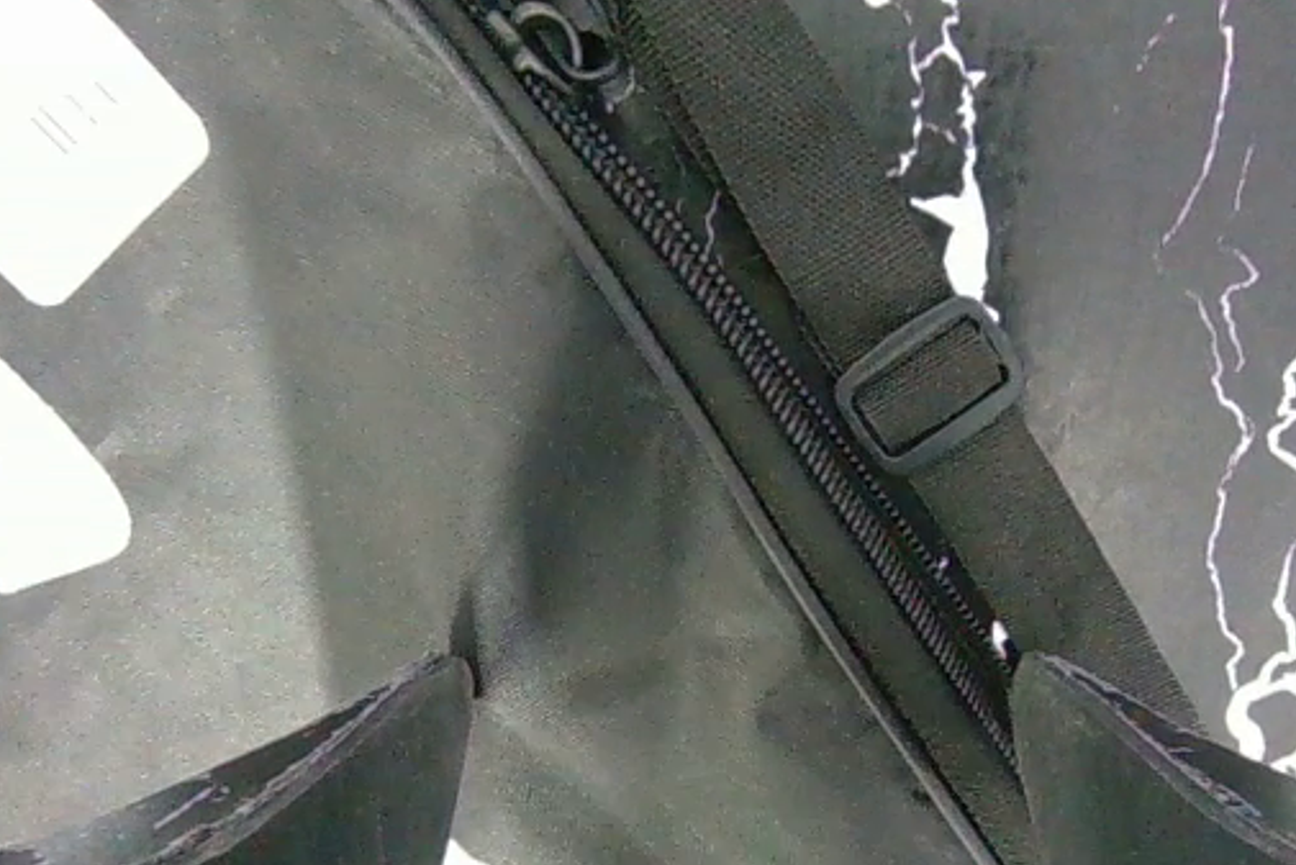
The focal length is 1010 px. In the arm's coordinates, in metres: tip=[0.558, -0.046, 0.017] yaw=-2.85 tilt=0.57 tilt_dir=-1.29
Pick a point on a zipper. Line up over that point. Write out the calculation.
Zipper: pixel (537, 37)
Going straight down, the gripper lands at: (745, 678)
Gap right in the picture: about -0.023 m
Gap up in the picture: about 0.084 m
Picture right, in the arm's axes = (cos(yaw), sin(yaw)) = (cos(-2.85), sin(-2.85)) = (-0.958, -0.287)
Picture up, in the arm's axes = (-sin(yaw), cos(yaw)) = (0.287, -0.958)
Move = gap right * picture right + gap up * picture up = -0.023 * (-0.958, -0.287) + 0.084 * (0.287, -0.958) = (0.046, -0.074) m
Target = tip + move = (0.558, -0.046) + (0.046, -0.074) = (0.604, -0.120) m
Distance to move = sqrt(0.046^2 + (-0.074)^2) = 0.087 m
Lined up before moving (within 0.02 m)? 0.087 >= 0.02, so no
